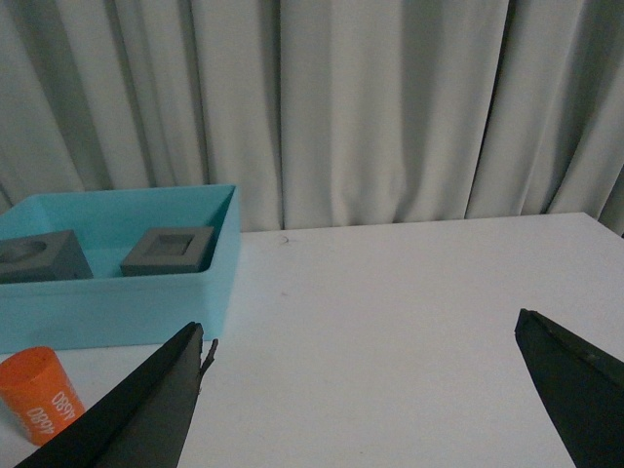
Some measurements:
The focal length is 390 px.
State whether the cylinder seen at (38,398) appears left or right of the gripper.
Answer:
Left.
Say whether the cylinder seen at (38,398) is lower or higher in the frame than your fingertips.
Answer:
Lower.
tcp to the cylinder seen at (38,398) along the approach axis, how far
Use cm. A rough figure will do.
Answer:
14 cm.
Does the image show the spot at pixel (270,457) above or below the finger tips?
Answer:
Below.
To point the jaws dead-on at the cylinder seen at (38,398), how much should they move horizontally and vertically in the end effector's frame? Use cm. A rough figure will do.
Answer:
Left: 24 cm and down: 21 cm.
